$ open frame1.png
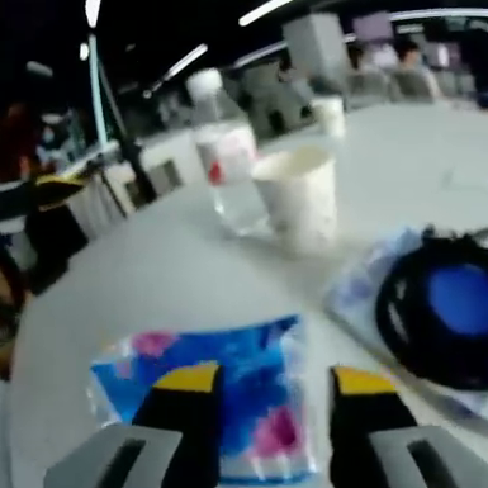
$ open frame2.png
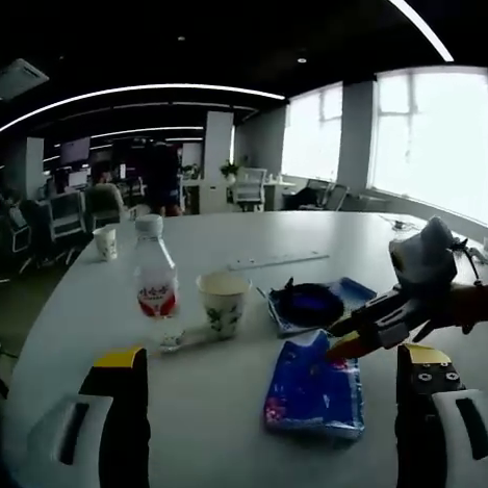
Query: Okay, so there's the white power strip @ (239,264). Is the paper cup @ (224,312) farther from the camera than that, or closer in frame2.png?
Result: Closer
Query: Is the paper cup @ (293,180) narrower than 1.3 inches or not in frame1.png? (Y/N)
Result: N
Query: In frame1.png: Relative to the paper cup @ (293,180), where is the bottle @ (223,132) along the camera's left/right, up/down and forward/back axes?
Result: Left: 2.3 inches / up: 2.4 inches / forward: 2.0 inches
